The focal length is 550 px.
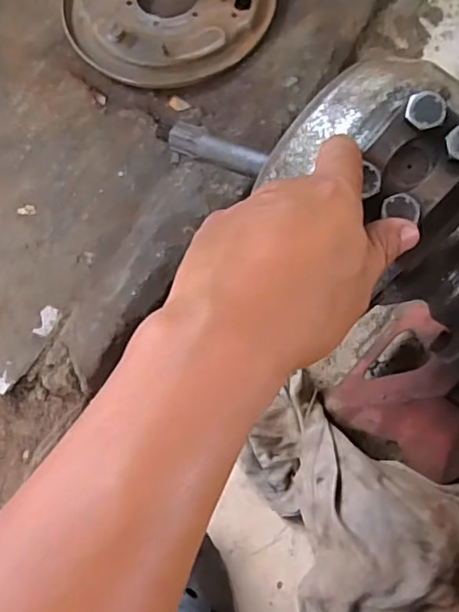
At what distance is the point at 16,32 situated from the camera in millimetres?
769

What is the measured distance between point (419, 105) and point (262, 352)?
0.162 meters

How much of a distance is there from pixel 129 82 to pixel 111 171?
135mm

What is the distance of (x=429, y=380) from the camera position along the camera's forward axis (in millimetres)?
523

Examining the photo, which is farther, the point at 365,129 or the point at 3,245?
the point at 3,245

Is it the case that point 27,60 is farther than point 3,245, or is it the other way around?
point 27,60

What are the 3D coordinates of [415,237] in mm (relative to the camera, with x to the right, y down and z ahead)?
(90, -33, 271)

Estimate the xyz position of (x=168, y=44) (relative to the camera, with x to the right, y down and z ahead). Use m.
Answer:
(-0.081, -0.345, 0.730)

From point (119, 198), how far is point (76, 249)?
0.084 m

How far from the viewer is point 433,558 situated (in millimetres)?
498

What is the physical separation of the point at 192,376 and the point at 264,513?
1.560 feet

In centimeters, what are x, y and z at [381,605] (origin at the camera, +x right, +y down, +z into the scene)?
(13.8, 27.3, 50.7)

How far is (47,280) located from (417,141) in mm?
503

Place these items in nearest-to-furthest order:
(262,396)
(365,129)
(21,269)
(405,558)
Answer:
(262,396)
(365,129)
(405,558)
(21,269)

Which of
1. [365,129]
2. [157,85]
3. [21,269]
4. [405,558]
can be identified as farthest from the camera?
[157,85]

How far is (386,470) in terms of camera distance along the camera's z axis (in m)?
0.559

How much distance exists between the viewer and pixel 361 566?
0.509 meters

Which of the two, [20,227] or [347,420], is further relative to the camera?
[20,227]

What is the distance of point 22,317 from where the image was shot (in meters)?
0.654

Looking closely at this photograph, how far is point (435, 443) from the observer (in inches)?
20.90

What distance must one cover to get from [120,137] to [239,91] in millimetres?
169

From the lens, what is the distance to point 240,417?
18.5cm

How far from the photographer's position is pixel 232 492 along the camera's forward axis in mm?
611
